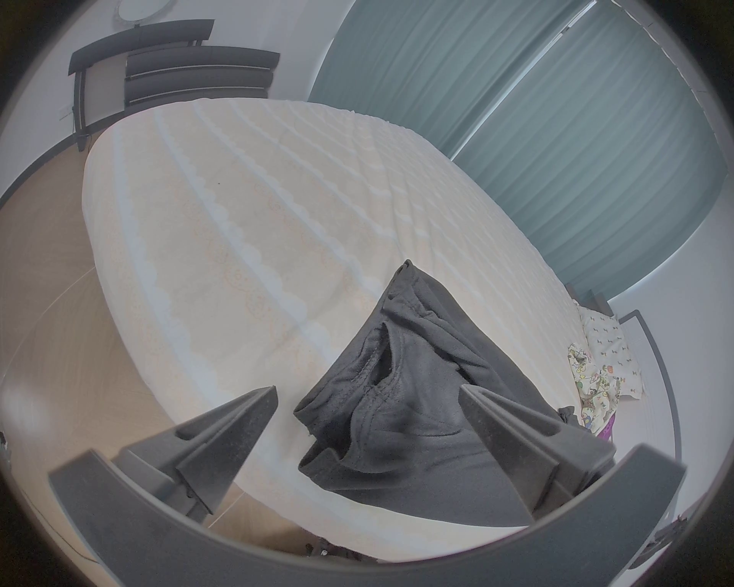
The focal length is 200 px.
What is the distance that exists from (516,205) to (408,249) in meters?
1.55

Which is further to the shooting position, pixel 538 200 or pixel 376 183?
pixel 538 200

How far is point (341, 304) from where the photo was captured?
6.50 inches

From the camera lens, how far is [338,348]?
144mm

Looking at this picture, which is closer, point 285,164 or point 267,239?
point 267,239

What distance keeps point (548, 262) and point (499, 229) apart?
3.893 ft

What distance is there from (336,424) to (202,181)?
0.25 meters

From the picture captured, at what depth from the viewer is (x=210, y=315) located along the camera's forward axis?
11.0 cm

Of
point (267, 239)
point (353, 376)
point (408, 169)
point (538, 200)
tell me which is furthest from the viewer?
point (538, 200)

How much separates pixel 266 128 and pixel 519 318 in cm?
60.6

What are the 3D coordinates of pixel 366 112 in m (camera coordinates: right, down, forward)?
(0.005, -1.588, 1.356)

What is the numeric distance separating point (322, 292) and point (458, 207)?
492 mm

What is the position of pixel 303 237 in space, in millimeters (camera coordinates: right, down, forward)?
(-60, -53, 182)

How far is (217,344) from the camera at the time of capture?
0.344 feet

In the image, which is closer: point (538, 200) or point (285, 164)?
point (285, 164)

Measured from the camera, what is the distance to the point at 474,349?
0.18 meters

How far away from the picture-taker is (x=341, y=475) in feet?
0.29

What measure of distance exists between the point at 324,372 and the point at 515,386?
24.9cm

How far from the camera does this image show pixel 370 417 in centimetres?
11.6

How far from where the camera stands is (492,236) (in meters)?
0.52

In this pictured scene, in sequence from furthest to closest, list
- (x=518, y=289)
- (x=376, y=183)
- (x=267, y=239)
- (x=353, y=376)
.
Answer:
(x=518, y=289), (x=376, y=183), (x=267, y=239), (x=353, y=376)

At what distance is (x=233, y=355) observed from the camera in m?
0.11

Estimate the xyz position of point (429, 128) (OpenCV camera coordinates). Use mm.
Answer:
(491, -1273, 1212)
